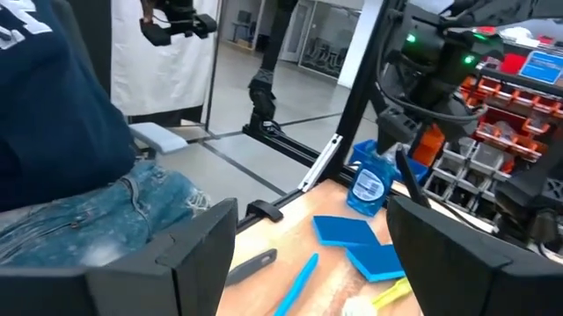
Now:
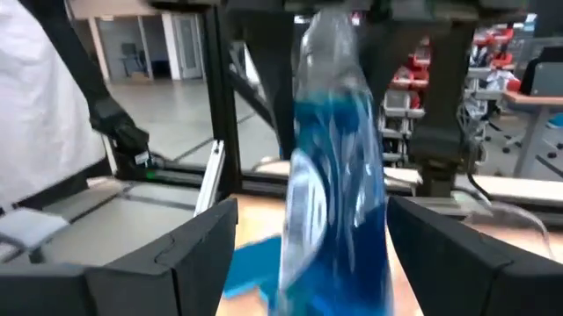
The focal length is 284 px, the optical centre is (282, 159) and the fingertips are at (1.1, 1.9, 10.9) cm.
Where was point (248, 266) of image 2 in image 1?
[338, 232]
